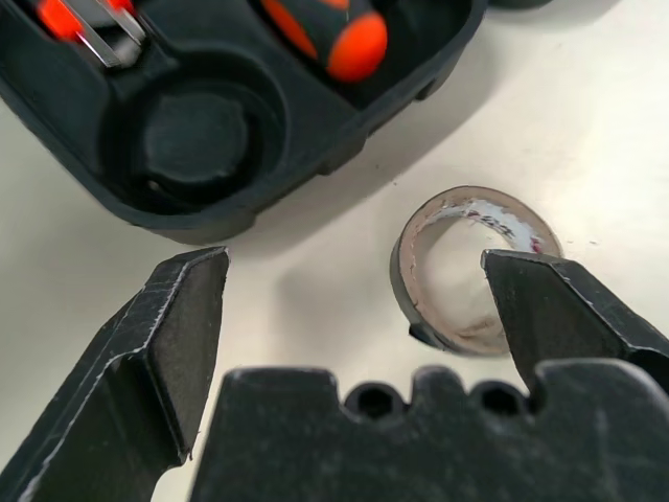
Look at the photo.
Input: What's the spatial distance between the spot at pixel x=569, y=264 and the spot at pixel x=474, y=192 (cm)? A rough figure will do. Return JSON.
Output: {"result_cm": 5}
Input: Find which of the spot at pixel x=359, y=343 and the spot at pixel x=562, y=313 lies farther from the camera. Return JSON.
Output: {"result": "spot at pixel x=359, y=343"}
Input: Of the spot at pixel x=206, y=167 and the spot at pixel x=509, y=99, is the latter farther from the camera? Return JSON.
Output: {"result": true}
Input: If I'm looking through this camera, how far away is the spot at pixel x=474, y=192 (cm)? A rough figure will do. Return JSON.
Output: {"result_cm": 13}
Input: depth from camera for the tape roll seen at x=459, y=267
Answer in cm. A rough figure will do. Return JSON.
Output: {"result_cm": 13}
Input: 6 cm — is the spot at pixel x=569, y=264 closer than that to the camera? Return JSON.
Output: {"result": false}
